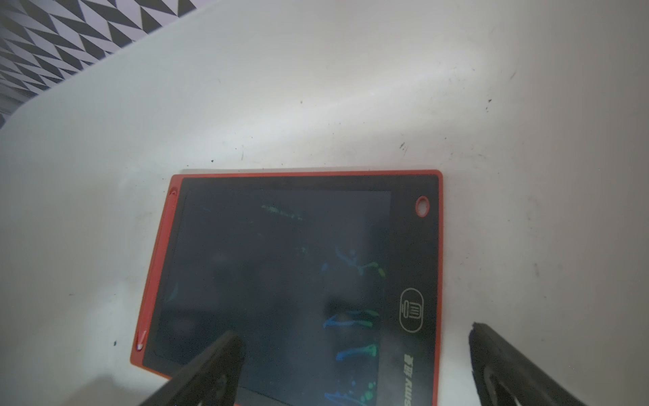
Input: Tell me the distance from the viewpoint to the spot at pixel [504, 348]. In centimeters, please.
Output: 7.6 centimeters.
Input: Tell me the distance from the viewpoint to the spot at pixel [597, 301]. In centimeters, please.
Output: 10.7 centimeters.
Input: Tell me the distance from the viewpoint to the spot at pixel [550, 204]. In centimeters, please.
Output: 11.9 centimeters.
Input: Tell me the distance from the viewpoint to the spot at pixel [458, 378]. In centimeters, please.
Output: 11.7 centimeters.
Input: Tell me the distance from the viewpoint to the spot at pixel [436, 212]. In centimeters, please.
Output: 13.5 centimeters.
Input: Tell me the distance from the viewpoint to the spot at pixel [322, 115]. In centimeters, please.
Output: 17.3 centimeters.
